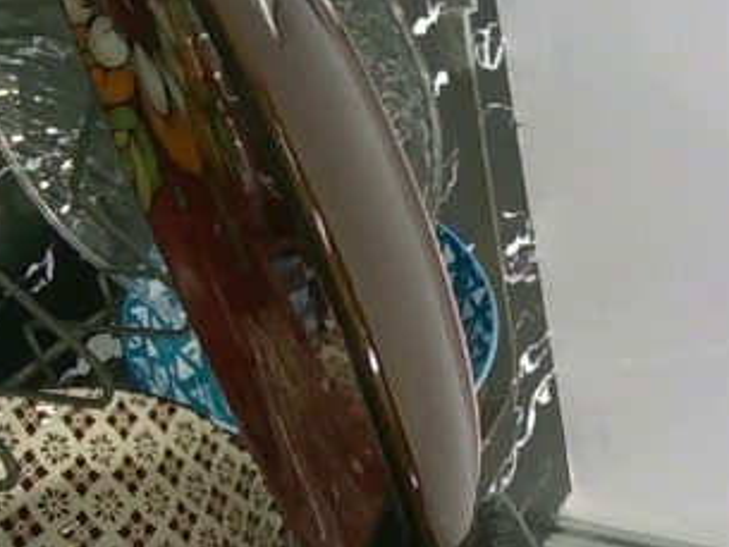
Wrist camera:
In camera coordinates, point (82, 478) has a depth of 10.5 in.
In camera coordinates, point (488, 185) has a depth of 23.0 in.
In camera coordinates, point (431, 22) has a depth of 20.2 in.
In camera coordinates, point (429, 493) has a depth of 4.0 in.
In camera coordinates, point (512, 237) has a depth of 24.3 in.
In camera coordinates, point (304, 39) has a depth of 4.2 in.
